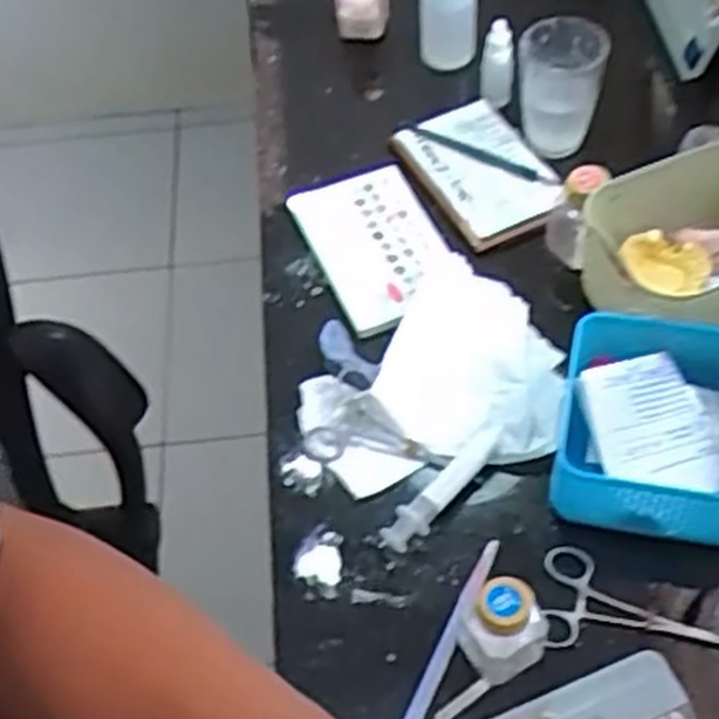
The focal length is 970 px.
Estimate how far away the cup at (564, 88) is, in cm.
81.9
